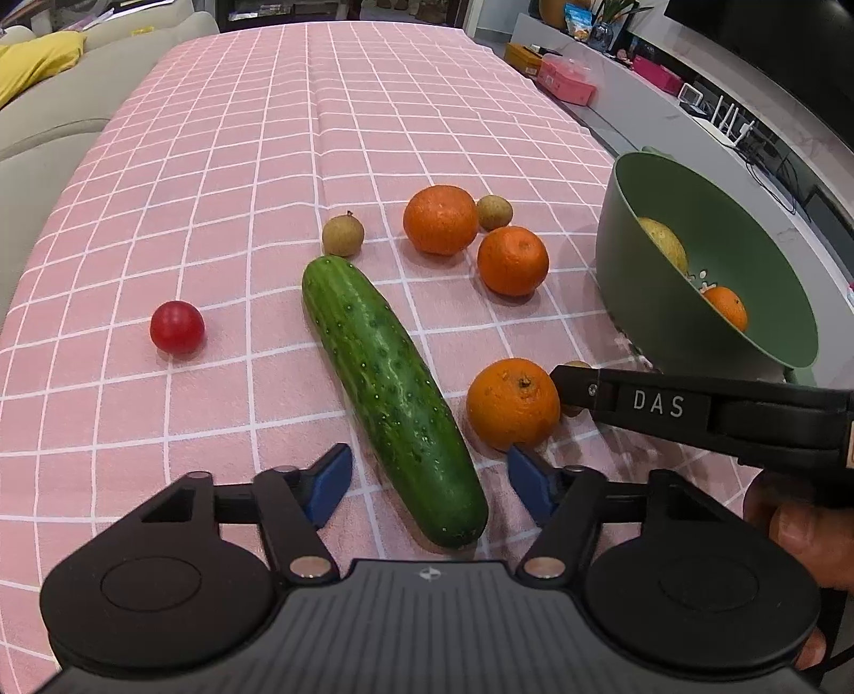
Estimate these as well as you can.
- Do you know how wide the cucumber located at 404,415 is? Reply in plain English.
- I'd say 36 mm.
- Is it the yellow-green round fruit located at 659,232 or the red tomato located at 176,331 that's farther from the camera? Reply in plain English.
- the yellow-green round fruit
- From where this photo was taken, how far away is the small tan fruit located at 342,232? Reply in plain English.
- The camera is 224 mm from the small tan fruit located at 342,232.
- Camera distance of the green bowl located at 659,307? Reply in plain English.
- The depth is 186 mm.
